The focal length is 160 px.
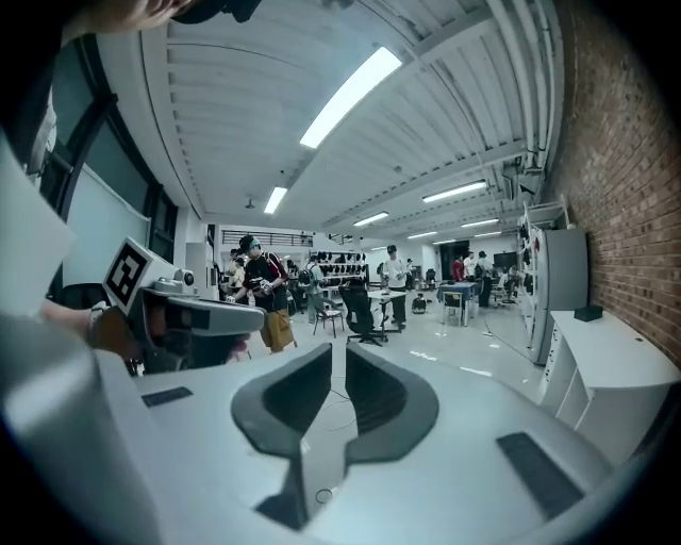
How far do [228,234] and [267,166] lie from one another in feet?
8.743

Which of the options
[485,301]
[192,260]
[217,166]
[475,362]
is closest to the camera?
[475,362]

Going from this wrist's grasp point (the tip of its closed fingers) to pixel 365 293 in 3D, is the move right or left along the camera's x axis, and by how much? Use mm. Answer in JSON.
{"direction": "right", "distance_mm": 322}

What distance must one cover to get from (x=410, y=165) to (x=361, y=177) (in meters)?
0.877

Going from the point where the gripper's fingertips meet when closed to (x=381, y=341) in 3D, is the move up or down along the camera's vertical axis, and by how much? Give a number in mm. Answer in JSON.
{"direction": "down", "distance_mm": 1085}

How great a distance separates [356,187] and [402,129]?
5.313ft

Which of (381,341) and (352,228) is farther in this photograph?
(352,228)

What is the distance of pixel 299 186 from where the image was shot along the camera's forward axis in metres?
2.943

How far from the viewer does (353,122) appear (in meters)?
1.490

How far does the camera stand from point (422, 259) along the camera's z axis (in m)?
4.204

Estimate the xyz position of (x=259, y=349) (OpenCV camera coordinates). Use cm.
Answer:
(-133.2, 135.4, 232.4)

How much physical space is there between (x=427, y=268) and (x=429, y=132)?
3450 millimetres

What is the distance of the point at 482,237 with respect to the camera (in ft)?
12.171

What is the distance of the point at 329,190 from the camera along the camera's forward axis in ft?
10.403

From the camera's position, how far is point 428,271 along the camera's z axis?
412.3cm

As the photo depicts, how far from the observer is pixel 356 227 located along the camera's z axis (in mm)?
4309

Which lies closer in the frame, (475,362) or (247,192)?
(475,362)

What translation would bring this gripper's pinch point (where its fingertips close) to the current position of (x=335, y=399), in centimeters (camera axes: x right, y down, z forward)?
(-3.6, 124.7, 121.7)

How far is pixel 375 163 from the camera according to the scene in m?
2.292

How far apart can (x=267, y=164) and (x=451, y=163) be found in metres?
2.957

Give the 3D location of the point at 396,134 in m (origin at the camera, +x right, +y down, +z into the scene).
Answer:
(0.713, -1.685, 1.642)

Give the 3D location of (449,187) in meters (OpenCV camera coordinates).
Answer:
(2.190, -1.594, 2.673)

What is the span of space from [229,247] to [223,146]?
2928 millimetres

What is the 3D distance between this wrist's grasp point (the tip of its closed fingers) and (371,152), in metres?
2.630

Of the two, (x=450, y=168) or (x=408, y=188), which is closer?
(x=450, y=168)

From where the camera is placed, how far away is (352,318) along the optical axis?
7.175 ft

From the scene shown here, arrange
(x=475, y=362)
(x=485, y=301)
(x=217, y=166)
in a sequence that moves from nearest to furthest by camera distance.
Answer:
1. (x=475, y=362)
2. (x=217, y=166)
3. (x=485, y=301)
